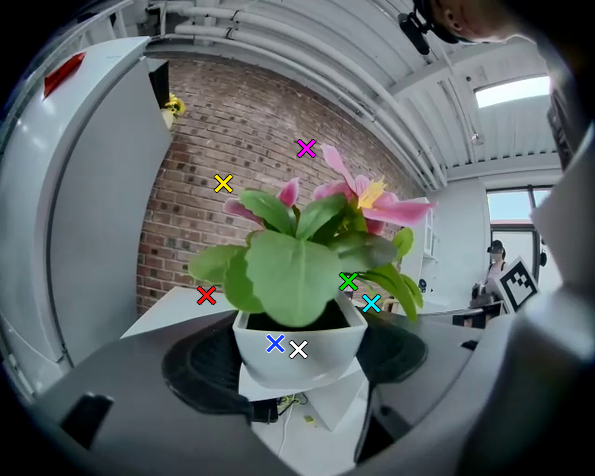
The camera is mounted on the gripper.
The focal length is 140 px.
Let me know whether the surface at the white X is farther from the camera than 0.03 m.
Yes.
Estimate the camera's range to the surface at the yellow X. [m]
0.703
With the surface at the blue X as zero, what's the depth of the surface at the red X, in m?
0.569
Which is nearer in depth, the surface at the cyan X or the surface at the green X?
surface at the green X
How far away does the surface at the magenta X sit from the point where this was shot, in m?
0.937
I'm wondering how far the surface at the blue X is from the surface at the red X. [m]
0.773
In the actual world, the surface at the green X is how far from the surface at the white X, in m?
0.794
